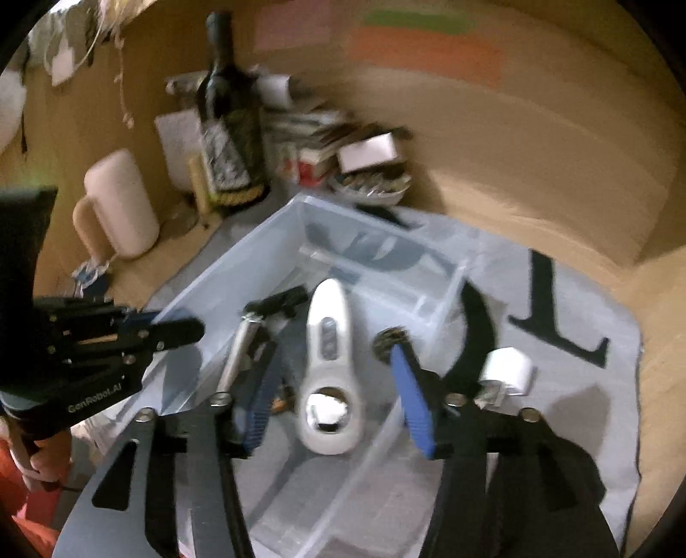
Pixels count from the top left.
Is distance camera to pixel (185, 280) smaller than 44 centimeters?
Yep.
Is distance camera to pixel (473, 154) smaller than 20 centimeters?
Nope.
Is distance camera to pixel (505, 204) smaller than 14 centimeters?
Nope.
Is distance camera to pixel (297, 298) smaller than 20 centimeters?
Nope.
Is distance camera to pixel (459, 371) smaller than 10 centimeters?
Nope.
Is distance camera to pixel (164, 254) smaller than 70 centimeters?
Yep.
